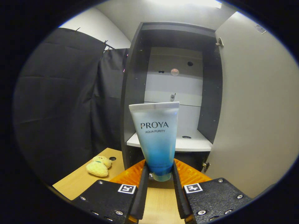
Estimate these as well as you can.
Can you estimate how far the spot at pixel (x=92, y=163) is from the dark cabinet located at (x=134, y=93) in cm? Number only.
51.4
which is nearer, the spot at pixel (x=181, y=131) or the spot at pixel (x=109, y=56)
spot at pixel (x=181, y=131)
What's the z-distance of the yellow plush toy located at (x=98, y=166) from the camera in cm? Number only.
45.0
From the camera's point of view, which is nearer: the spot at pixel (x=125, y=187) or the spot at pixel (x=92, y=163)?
spot at pixel (x=125, y=187)
